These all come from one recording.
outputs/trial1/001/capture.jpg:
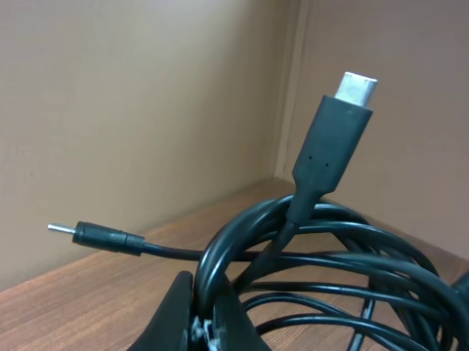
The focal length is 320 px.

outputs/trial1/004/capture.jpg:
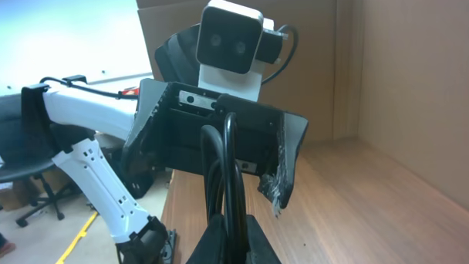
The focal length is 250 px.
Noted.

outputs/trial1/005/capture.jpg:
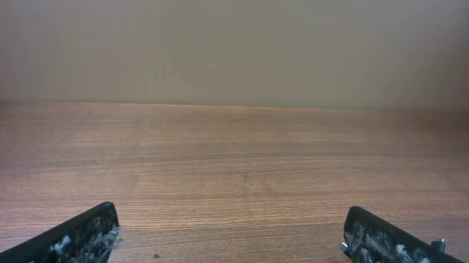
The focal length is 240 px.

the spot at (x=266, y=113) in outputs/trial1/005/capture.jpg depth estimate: 602mm
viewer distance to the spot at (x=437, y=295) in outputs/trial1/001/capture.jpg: 111mm
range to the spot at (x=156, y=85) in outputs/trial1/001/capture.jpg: 632mm
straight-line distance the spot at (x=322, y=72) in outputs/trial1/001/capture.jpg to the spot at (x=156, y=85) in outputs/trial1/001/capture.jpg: 455mm
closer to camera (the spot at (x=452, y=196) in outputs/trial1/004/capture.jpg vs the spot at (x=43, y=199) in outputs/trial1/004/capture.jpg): the spot at (x=452, y=196) in outputs/trial1/004/capture.jpg
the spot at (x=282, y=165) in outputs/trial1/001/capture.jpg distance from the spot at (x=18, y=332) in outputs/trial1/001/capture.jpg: 796mm
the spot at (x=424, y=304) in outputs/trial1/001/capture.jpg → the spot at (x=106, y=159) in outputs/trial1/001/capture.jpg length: 593mm
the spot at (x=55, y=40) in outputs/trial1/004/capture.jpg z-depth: 2154mm
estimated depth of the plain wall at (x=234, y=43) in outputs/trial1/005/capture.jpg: 571mm
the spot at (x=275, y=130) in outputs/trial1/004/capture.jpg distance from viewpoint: 200mm
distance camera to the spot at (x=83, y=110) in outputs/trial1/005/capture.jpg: 541mm
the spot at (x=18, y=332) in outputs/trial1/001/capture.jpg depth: 461mm
